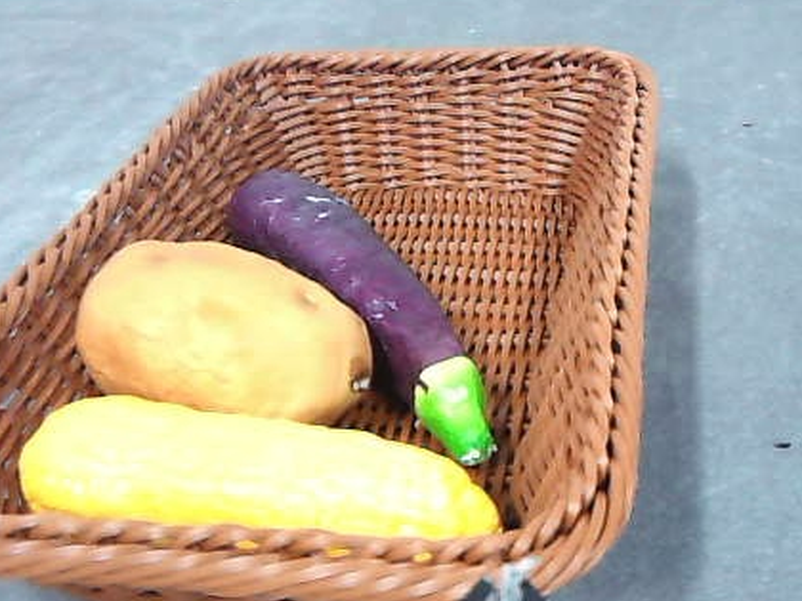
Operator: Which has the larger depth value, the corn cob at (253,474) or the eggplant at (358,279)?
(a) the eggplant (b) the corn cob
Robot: (a) the eggplant
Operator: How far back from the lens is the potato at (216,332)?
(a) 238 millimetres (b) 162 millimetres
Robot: (a) 238 millimetres
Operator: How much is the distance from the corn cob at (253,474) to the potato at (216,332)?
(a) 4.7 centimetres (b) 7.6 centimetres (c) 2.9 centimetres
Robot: (a) 4.7 centimetres
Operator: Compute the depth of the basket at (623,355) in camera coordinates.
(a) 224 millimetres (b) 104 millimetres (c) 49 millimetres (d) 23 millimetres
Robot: (a) 224 millimetres
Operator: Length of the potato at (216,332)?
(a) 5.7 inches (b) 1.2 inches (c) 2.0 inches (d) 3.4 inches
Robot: (d) 3.4 inches
